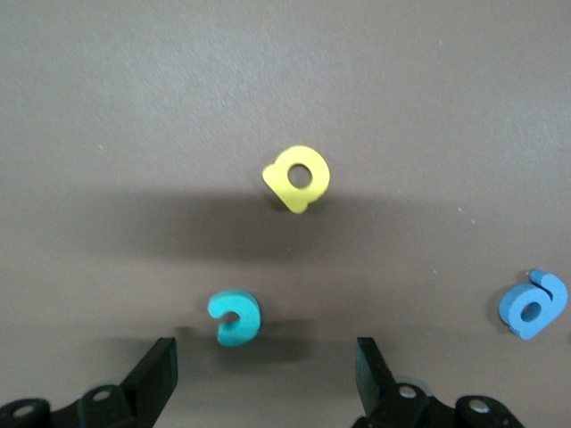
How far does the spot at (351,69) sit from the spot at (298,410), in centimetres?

~16.7 centimeters

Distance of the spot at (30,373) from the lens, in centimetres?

It's about 15.8 centimeters away.

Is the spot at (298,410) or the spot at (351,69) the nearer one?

The spot at (351,69) is nearer the lens.

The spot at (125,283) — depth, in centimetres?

It's roughly 15.6 centimeters from the lens.

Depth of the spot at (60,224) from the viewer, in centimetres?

14.9 centimeters from the camera.

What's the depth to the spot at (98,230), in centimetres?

Looks like 15.1 centimeters.

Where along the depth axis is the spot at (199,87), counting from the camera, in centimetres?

It's 14.5 centimeters away.

